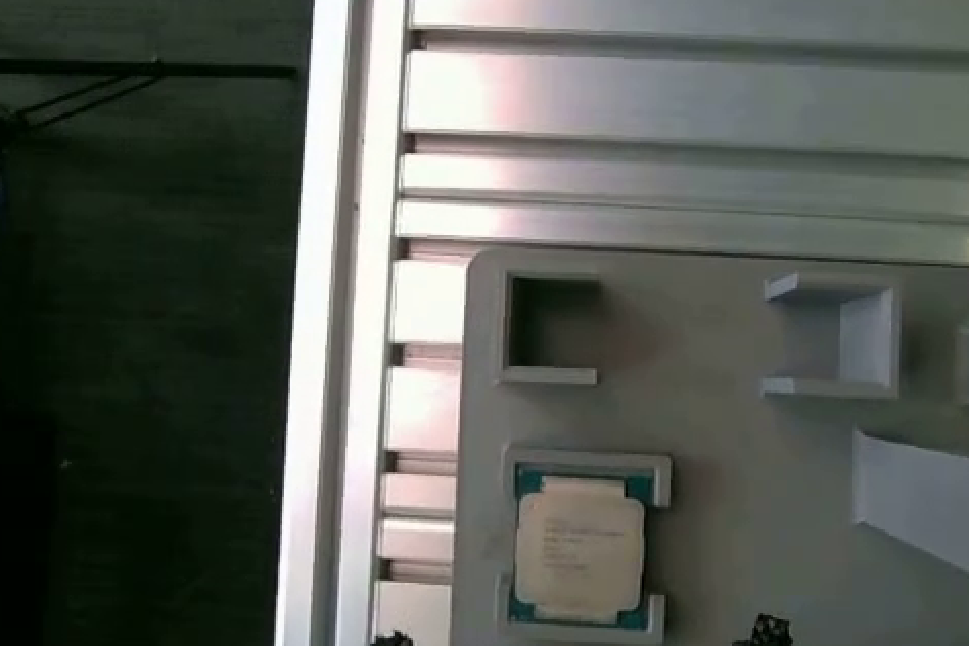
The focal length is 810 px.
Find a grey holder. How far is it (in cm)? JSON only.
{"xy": [845, 317], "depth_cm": 28.4}
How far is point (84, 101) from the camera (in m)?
1.092
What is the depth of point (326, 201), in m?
0.305
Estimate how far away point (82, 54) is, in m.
1.188
